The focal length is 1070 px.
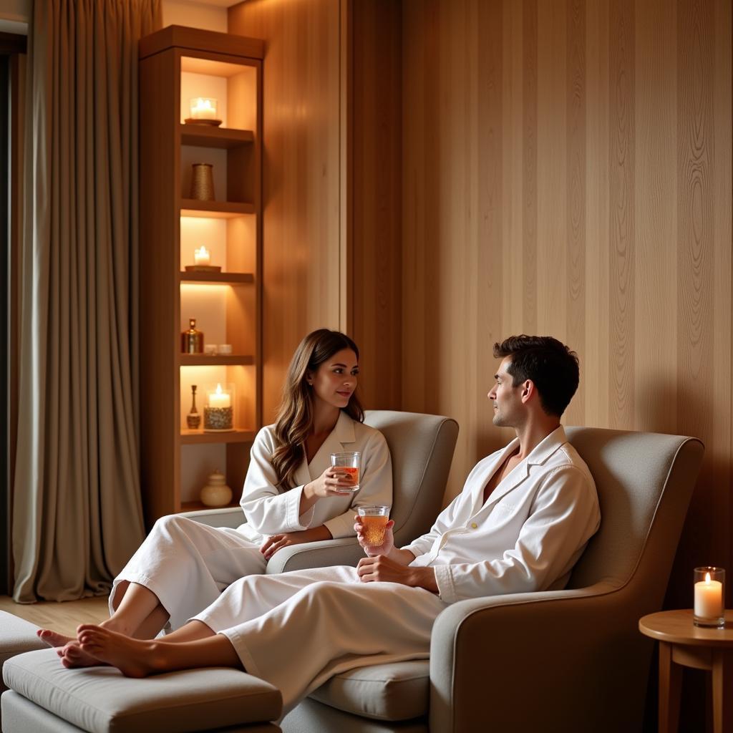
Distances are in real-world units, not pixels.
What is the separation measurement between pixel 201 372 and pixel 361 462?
1.71 meters

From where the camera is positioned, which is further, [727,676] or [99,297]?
[99,297]

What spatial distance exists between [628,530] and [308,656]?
916 millimetres

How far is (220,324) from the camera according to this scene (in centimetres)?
523

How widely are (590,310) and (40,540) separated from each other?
2.77 m

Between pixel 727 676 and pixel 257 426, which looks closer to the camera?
pixel 727 676

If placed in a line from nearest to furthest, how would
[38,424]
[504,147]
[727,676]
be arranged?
1. [727,676]
2. [504,147]
3. [38,424]

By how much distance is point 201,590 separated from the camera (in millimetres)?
3285

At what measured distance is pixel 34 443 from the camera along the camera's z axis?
482 centimetres

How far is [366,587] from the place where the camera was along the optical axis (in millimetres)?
2846

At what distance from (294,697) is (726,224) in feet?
5.77

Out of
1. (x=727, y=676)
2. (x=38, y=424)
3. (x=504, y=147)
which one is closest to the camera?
(x=727, y=676)

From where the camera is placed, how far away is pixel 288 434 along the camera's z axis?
377cm

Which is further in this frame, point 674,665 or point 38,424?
point 38,424

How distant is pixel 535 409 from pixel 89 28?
120 inches

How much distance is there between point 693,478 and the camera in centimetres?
290

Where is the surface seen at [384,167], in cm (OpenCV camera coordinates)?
(7, -82, 439)

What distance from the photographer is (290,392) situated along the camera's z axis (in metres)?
3.80

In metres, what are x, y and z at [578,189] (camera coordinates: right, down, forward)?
(0.70, -0.59, 3.55)

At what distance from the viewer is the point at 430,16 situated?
424cm

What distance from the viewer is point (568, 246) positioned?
359cm

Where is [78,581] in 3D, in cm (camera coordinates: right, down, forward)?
(-132, 98, 489)

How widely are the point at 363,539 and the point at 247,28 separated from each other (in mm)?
3018
